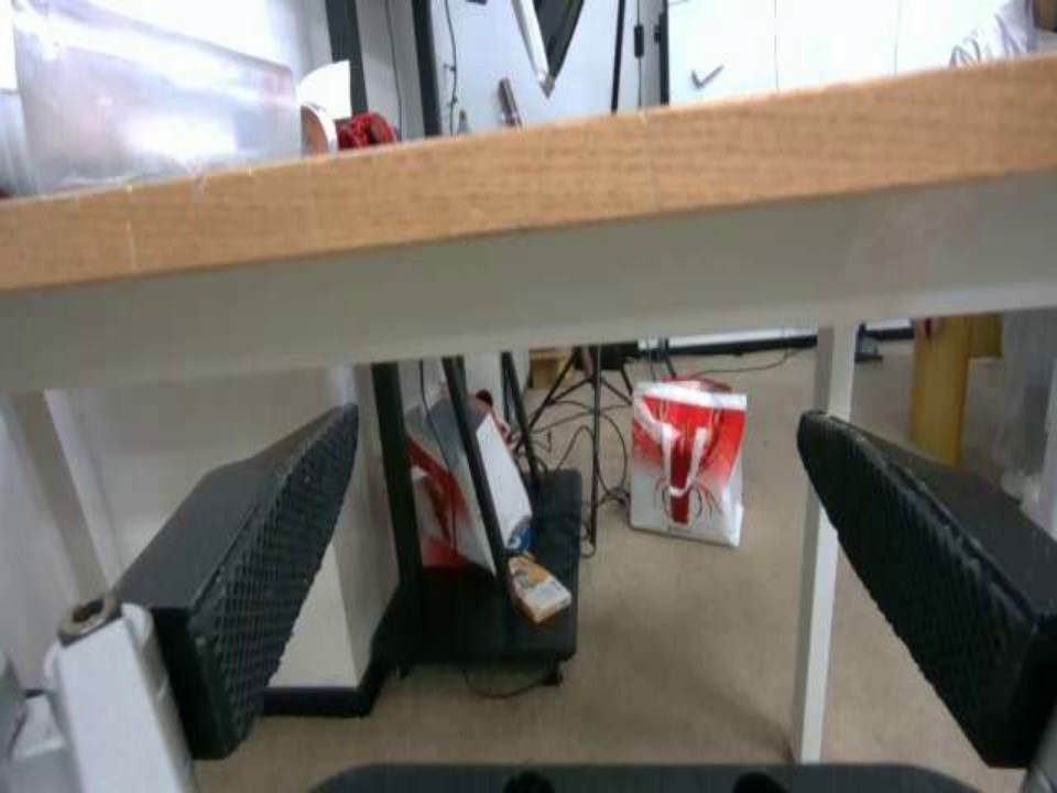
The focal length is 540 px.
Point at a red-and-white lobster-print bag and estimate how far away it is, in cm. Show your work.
Pixel: (688, 422)
Opposite edges: (632, 460), (740, 463)
Apparent size = sqrt((740 - 632)**2 + (463 - 460)**2) = 108 px
True size ~ 27.3 cm
Distance from the camera = focal length * true size / apparent size = 540 * 27.3 / 108 = 136.5 cm
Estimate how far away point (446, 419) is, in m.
1.151
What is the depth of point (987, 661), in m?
0.072
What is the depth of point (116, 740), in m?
0.057
